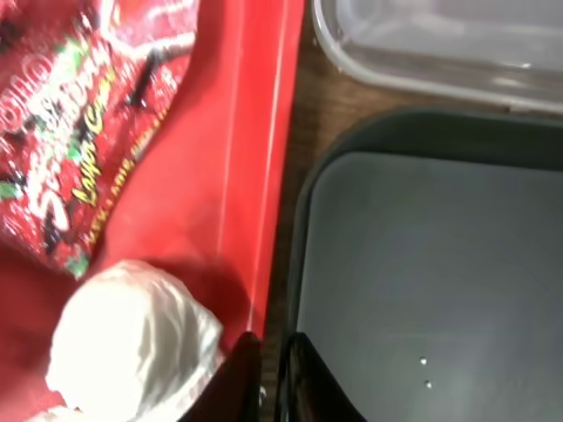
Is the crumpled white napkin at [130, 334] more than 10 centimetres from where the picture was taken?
no
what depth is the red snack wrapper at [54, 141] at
Depth: 10.3 centimetres.
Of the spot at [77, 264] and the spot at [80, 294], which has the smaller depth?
The spot at [80, 294] is in front.
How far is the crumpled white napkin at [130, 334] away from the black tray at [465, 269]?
Somewhere around 10.6 centimetres.
